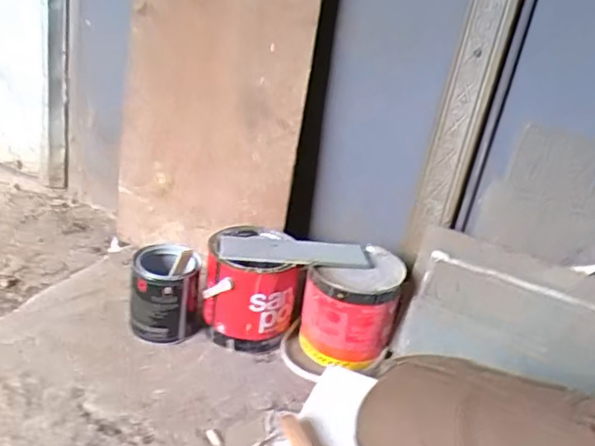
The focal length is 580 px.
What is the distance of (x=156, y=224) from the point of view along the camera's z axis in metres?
1.145

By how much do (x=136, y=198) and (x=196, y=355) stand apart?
38.6cm

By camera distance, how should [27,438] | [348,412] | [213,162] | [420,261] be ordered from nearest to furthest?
[27,438] → [348,412] → [420,261] → [213,162]

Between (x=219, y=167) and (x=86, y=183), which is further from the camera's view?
(x=86, y=183)

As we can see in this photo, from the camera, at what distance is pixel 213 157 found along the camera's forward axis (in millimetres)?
1103

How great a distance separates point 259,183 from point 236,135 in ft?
0.321

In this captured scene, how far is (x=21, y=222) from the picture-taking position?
124.8 centimetres

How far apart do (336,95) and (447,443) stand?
3.023 feet

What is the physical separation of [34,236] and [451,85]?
886 millimetres

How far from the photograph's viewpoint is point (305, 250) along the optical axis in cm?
94.4

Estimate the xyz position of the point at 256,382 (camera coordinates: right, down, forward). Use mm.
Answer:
(-63, 246, 887)

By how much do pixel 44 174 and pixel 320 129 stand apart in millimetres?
691

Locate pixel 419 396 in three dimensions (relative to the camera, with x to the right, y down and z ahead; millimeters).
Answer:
(102, 144, 481)

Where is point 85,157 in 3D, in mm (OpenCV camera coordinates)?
(-493, -151, 1338)

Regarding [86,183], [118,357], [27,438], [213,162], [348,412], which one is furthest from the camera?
[86,183]

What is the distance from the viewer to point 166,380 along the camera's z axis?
0.852m

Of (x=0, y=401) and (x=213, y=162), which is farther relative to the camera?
(x=213, y=162)

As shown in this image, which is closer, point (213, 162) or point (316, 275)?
point (316, 275)

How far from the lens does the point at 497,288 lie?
3.017ft

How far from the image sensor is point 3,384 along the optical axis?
788mm

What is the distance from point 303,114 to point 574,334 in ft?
1.974

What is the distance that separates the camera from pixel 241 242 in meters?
0.927

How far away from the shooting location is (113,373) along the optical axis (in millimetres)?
844
